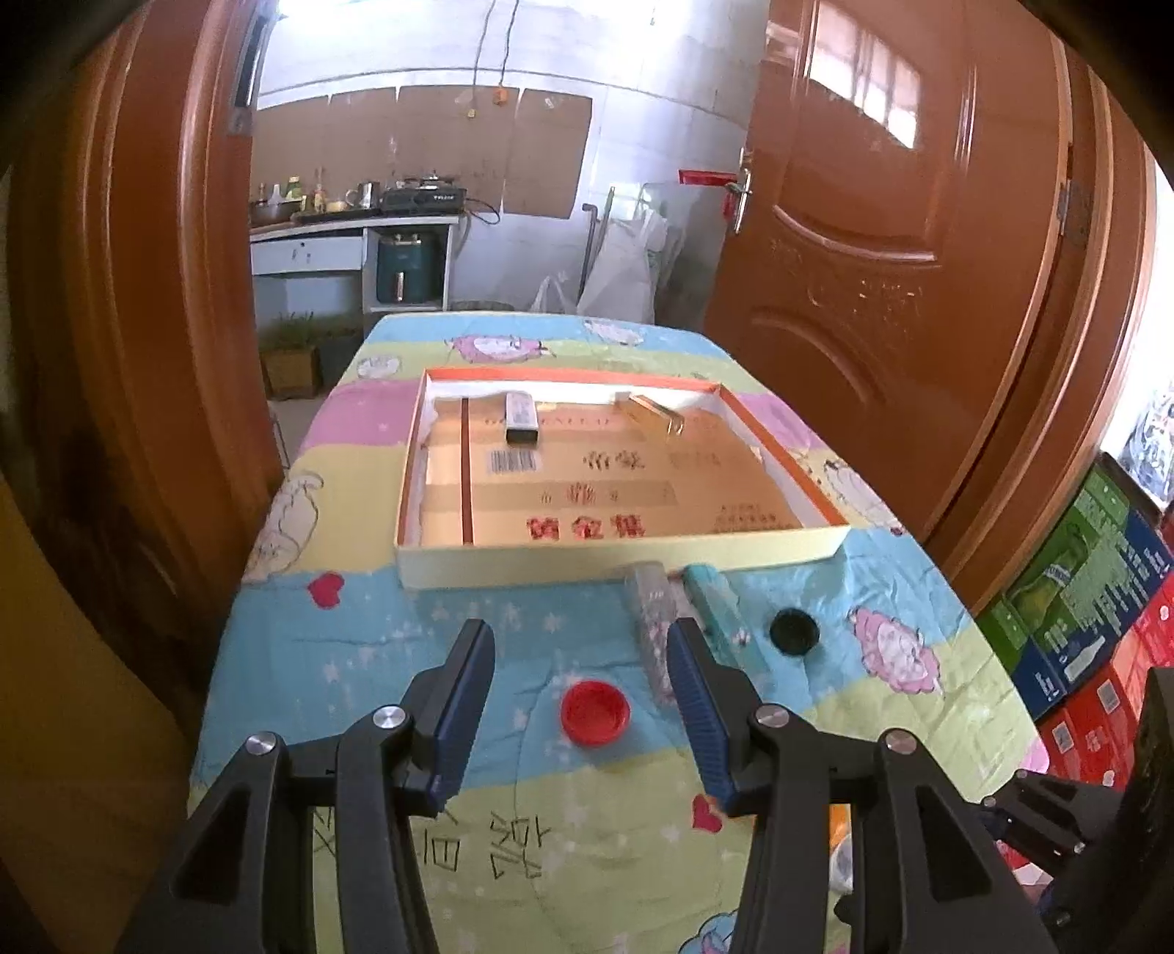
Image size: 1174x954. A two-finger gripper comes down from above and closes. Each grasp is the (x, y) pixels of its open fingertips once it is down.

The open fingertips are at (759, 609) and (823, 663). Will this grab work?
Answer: Yes

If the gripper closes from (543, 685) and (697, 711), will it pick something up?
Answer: No

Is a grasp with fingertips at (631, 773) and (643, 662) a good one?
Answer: No

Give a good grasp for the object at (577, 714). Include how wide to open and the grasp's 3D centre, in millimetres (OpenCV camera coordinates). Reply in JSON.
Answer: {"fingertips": [[541, 693], [646, 737]], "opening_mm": 52, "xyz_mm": [5, 92, 190]}

